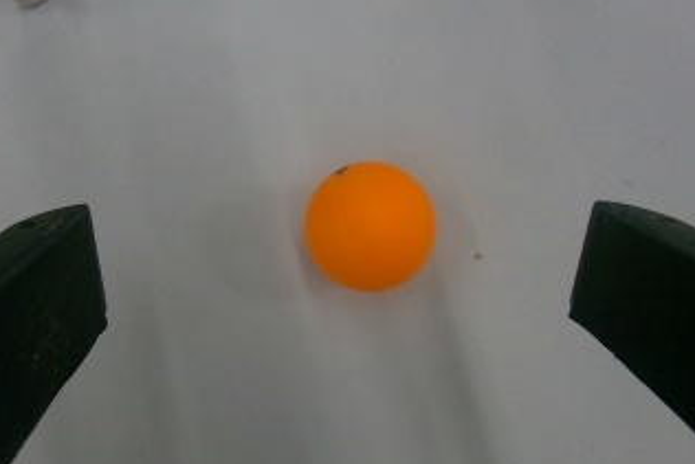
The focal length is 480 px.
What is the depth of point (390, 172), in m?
0.142
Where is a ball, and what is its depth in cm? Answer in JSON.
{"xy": [370, 227], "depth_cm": 13.5}
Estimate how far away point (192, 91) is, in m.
0.179
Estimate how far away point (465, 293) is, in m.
0.166
